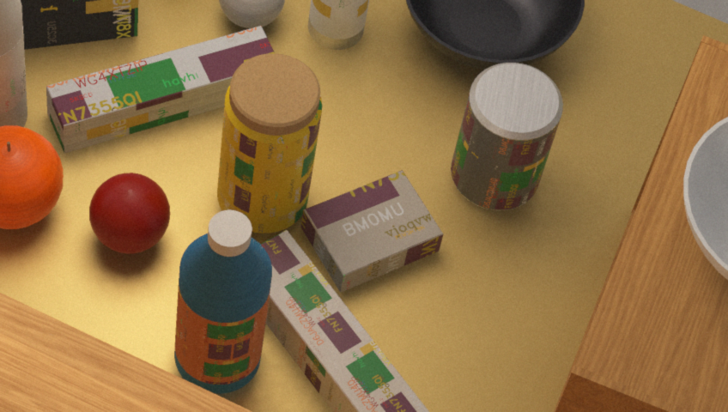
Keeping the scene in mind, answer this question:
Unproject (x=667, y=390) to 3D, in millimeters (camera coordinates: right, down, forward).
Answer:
(196, 120, 1309)

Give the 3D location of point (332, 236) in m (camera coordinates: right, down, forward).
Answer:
(-0.025, 0.024, 1.587)

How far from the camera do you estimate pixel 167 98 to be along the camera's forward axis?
1.631 metres

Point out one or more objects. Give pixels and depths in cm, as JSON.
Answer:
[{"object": "box", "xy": [149, 90], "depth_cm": 162.9}, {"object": "ball", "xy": [130, 213], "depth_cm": 154.3}]

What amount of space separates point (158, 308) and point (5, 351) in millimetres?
548

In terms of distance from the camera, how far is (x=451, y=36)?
1.736 metres

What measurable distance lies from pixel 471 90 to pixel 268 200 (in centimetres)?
18.0

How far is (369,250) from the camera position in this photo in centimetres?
158.4

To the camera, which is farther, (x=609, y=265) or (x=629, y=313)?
(x=609, y=265)

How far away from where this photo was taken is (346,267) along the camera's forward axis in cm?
157.4

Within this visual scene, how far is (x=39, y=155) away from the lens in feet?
5.082

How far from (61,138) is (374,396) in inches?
13.53

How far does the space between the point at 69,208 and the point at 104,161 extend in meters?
0.052

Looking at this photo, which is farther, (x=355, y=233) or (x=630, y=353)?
(x=355, y=233)

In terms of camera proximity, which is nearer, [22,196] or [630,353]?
[630,353]

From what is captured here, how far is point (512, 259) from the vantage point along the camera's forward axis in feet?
5.335

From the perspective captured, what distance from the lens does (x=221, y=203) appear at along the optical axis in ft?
5.275

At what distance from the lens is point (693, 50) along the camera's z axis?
5.783 ft
